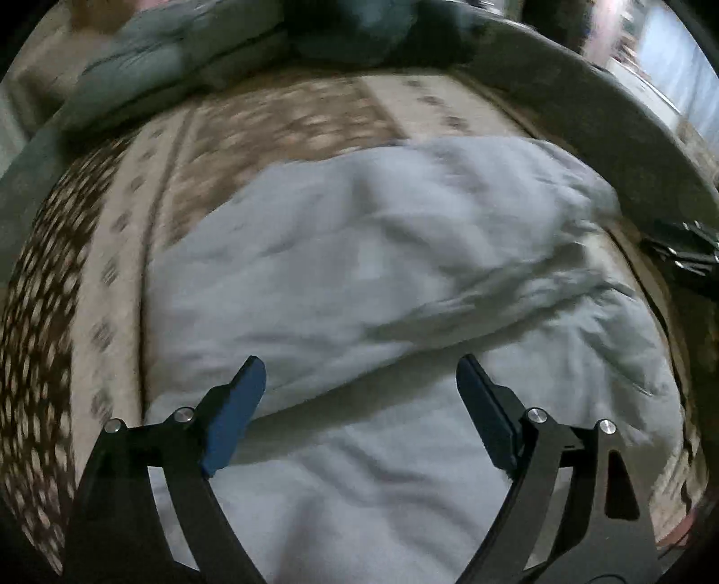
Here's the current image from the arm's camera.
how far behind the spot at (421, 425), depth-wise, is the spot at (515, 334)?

approximately 32 millimeters

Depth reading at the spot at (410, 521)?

approximately 145 millimeters

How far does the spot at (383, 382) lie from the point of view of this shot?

approximately 197 millimeters

